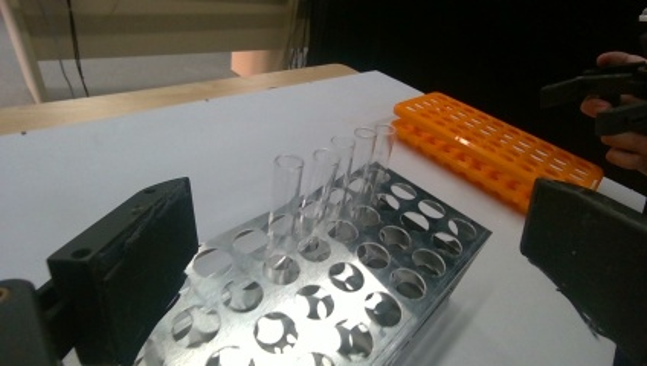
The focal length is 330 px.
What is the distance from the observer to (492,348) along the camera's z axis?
0.24m

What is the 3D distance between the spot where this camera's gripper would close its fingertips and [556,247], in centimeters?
5.8

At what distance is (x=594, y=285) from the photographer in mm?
72

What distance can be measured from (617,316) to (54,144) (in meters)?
0.42

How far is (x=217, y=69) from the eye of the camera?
2.27 meters

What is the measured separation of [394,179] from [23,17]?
4.920 feet

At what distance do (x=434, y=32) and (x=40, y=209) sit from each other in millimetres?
1270

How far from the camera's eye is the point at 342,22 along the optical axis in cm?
142.7

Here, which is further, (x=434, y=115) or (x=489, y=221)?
(x=434, y=115)

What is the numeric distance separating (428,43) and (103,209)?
124.5 cm

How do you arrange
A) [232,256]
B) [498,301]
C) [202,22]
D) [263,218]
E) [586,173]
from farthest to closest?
[202,22] → [586,173] → [498,301] → [263,218] → [232,256]

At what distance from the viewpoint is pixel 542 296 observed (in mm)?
286

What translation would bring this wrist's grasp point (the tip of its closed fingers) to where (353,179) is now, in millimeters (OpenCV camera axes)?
(11, -5, 125)

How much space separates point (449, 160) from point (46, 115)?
0.49 meters

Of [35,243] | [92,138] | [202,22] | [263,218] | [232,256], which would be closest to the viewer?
[232,256]

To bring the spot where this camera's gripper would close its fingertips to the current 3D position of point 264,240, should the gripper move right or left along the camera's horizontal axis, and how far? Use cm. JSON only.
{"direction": "left", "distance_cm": 4.2}

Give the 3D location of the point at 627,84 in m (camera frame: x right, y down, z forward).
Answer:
(0.310, -0.101, 0.335)

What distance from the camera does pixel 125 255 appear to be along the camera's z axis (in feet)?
0.20

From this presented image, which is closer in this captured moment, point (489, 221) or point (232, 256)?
point (232, 256)

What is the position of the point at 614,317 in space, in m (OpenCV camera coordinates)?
(0.060, 0.028, 0.068)

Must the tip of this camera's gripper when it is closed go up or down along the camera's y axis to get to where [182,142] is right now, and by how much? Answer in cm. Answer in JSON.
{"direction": "up", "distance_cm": 4.7}

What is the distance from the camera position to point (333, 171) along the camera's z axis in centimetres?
20.1

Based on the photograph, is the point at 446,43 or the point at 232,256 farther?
the point at 446,43

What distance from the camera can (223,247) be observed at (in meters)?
0.17

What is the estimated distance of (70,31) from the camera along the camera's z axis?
3.994 feet

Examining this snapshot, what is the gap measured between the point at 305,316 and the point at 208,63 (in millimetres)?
2488

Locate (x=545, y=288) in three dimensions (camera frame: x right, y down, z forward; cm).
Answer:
(19.8, 9.4, 29.3)
